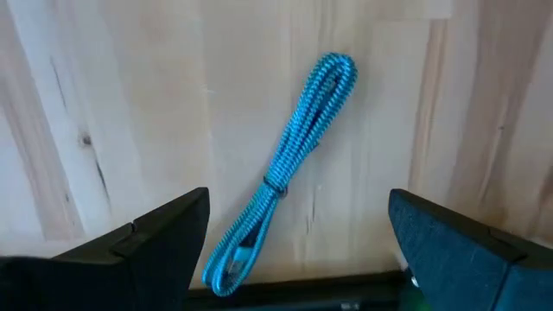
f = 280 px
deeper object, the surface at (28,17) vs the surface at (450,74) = surface at (450,74)
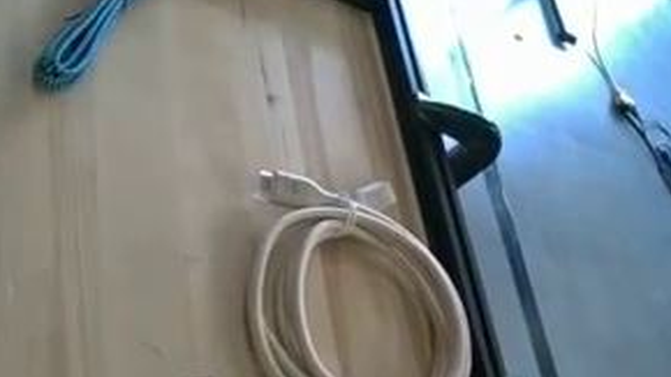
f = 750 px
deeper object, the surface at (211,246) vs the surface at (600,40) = surface at (600,40)
